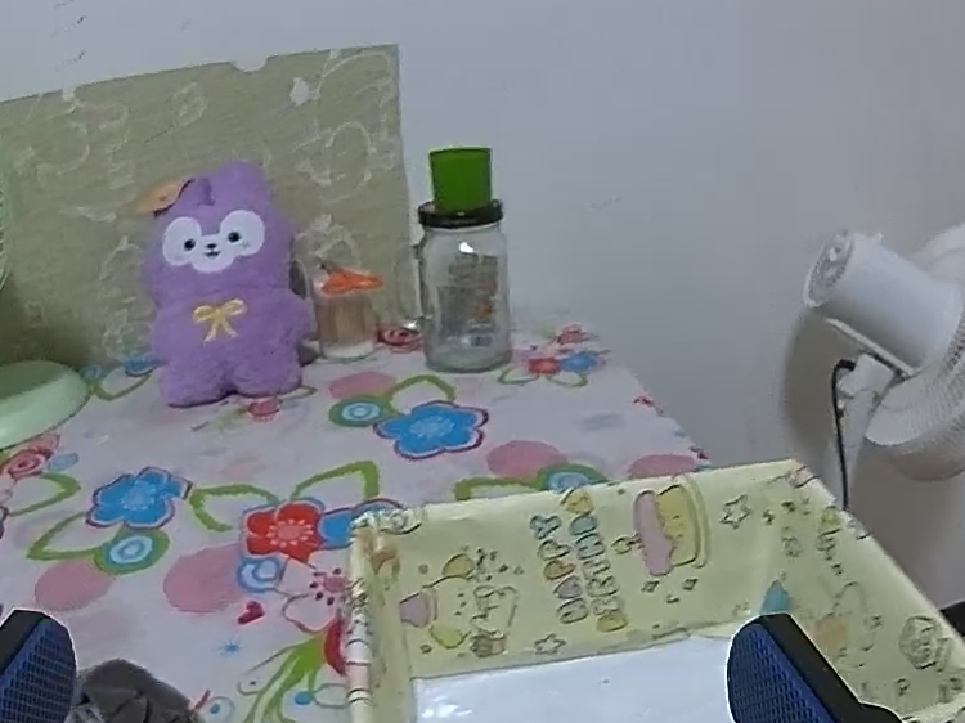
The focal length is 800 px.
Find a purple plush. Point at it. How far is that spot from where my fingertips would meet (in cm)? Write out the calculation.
Where the fingertips would meet: at (405, 613), depth ≈ 12.9 cm
Purple plush: at (215, 270), depth ≈ 65.2 cm
Forward = object depth - fingertip depth = 65.2 - 12.9 = 52.3 cm
Right of the fingertips ≈ -15.6 cm
Down from the fingertips ≈ -14.1 cm
Distance = √(forward² + right² + down²) = √(52.3² + (-15.6)² + (-14.1)²) = 56.4 cm
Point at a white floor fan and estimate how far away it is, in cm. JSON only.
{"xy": [952, 328], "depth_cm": 64.4}
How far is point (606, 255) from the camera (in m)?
0.796
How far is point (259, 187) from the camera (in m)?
0.707
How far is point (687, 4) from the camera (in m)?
0.699
